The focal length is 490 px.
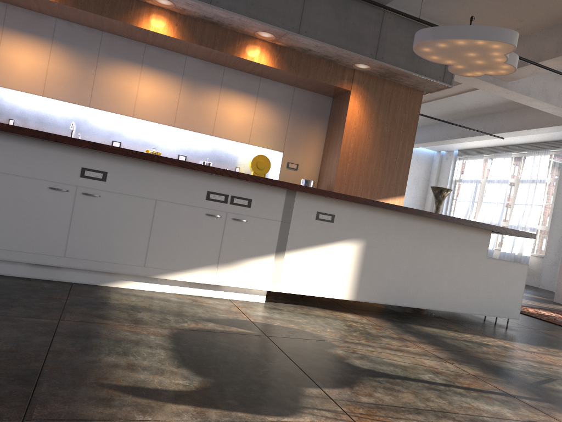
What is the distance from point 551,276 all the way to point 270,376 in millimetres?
12388

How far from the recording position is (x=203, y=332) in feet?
8.75

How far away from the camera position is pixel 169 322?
2.75 m

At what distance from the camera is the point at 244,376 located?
2.09 m

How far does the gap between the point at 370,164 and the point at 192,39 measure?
267cm

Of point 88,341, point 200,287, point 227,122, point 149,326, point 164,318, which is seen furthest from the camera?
point 227,122

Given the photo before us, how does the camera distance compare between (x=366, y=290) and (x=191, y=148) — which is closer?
(x=366, y=290)

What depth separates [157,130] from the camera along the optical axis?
617 cm

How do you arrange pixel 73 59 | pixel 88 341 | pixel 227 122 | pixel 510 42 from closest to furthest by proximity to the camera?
pixel 88 341 → pixel 510 42 → pixel 73 59 → pixel 227 122

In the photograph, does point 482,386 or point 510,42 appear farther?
point 510,42

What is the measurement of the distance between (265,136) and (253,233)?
2.99 m

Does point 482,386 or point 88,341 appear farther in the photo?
point 482,386

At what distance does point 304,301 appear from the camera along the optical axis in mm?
4236

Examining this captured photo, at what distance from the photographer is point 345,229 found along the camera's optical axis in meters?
4.01

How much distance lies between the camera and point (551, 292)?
1212 centimetres

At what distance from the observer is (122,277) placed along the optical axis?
3451 millimetres

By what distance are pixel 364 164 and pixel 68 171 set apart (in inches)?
157

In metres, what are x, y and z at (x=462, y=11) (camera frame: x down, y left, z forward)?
(-2.95, -2.26, 6.84)

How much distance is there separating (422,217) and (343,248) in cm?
80

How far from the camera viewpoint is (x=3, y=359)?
1.81 meters

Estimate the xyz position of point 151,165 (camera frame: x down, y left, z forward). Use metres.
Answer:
(-0.40, 1.06, 3.41)

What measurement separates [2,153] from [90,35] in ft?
10.1

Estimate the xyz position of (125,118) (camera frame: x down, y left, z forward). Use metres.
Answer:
(-1.27, 2.18, 6.01)
